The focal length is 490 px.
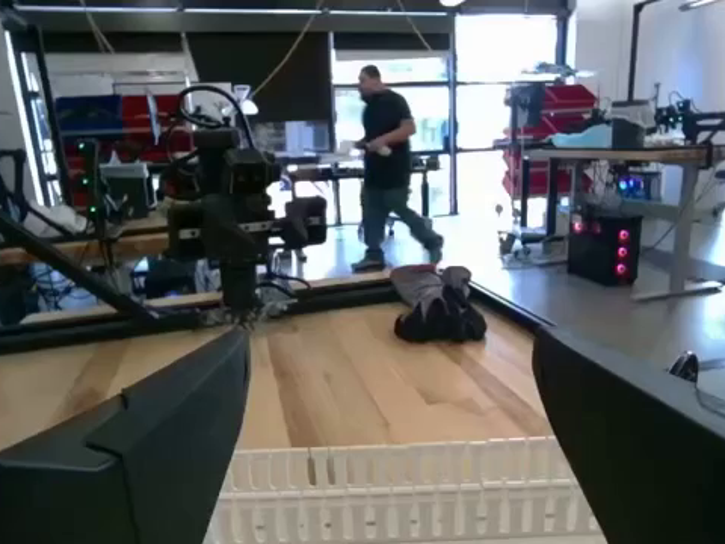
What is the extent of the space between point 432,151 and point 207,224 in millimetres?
3886

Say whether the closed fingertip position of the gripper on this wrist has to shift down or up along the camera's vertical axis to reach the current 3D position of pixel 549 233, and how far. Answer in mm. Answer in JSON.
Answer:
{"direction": "up", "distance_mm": 317}

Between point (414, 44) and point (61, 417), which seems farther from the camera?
point (414, 44)

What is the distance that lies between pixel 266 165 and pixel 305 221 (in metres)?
0.082

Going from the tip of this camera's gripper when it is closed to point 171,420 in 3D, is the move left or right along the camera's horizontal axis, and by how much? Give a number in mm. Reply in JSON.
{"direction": "left", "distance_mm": 37}

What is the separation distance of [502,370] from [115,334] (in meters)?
0.557

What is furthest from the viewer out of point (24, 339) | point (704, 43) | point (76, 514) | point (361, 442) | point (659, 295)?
point (704, 43)

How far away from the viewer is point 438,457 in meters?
0.344

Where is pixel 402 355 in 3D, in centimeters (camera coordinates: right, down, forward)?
(5.1, 10.7, 62.4)

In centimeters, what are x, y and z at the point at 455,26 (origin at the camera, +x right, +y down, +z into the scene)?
(78.4, -207.1, 411.0)

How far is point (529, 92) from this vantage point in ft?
11.765

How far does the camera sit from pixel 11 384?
59.8 cm

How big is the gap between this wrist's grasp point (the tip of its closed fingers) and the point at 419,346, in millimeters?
547

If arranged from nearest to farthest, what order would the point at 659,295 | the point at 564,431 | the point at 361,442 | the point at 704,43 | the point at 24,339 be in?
the point at 564,431, the point at 361,442, the point at 24,339, the point at 659,295, the point at 704,43

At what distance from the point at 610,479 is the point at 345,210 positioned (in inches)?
155.38

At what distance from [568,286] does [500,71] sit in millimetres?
2114

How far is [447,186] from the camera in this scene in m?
4.272

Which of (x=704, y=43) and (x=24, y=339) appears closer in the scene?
(x=24, y=339)

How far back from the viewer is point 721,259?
329.4cm

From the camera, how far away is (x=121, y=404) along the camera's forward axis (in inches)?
2.71

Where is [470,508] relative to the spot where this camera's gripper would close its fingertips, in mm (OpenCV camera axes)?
(61, 138, 213)

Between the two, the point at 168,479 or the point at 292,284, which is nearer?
the point at 168,479

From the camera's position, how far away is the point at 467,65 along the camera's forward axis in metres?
4.170

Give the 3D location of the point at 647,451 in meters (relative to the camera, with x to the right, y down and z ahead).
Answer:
(0.042, 0.027, 0.072)

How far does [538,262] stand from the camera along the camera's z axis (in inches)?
141.03

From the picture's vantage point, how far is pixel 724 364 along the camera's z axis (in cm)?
204.0

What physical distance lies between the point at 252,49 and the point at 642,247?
120.17 inches
